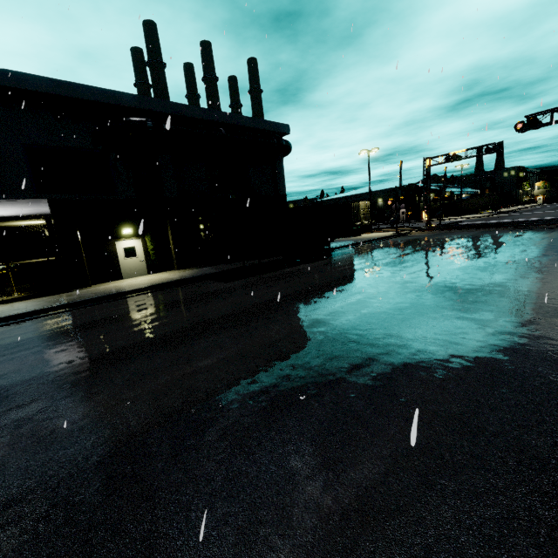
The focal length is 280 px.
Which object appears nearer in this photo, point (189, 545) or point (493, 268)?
point (189, 545)

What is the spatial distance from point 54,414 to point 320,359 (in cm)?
460

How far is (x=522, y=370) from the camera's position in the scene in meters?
4.40

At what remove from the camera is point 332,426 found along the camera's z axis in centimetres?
364

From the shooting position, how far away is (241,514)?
2.64 meters

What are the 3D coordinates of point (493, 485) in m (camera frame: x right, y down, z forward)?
(2.05, 1.97, 2.67)

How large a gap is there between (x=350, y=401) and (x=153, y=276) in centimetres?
1620

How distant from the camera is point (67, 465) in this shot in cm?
347

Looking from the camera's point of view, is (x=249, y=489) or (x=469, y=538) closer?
(x=469, y=538)

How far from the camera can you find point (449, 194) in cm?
7494

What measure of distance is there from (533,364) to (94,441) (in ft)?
22.2

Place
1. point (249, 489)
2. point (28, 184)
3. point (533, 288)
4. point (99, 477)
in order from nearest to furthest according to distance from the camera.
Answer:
point (249, 489), point (99, 477), point (533, 288), point (28, 184)

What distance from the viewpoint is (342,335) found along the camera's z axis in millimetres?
6434

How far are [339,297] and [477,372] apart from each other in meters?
5.20

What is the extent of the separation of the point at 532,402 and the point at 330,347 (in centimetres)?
317

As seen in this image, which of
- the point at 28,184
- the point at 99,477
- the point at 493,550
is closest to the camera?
the point at 493,550

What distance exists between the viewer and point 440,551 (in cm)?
220

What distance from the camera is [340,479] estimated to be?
2896 mm

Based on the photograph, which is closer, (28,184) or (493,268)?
(493,268)

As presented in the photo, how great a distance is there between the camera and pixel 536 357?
4695 millimetres

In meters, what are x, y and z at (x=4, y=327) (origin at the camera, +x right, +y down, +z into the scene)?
(-10.10, 1.78, 10.28)

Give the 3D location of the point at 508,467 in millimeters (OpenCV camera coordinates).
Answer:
(2326, 1911, 2824)

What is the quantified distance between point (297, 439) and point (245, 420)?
836mm
